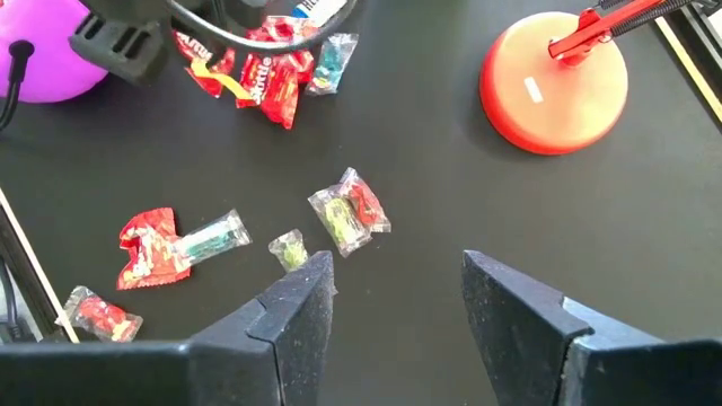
[request] What depth would a depth sensor at the camera report for the surface at column 200, row 217?
[reply] approx. 37.7 centimetres
[request] What is the depth value of the surface at column 370, row 196?
[reply] approx. 37.6 centimetres
[request] Depth reading at the surface at column 375, row 205?
[reply] approx. 37.6 centimetres
[request] In this picture, how far from the camera is the surface at column 33, row 50?
[reply] approx. 28.6 centimetres
